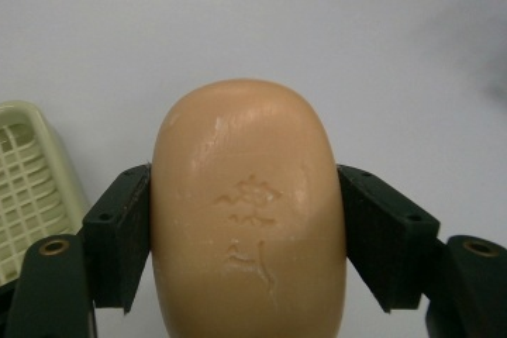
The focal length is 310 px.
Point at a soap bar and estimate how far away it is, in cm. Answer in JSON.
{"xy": [249, 244], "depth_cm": 7.4}
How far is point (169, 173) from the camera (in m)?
0.082
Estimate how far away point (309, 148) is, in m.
0.081
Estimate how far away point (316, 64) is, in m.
0.271
